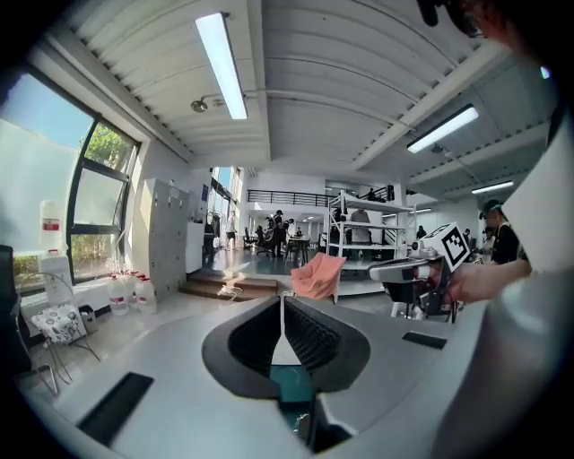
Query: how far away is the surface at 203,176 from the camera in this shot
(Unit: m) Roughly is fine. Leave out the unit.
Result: 3.31
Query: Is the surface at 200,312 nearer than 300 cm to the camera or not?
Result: Yes
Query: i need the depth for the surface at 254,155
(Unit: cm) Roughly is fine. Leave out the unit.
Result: 259
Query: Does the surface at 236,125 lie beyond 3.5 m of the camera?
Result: No
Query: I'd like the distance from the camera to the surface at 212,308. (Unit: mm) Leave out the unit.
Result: 1720
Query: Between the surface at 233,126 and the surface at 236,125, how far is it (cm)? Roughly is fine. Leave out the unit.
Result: 7
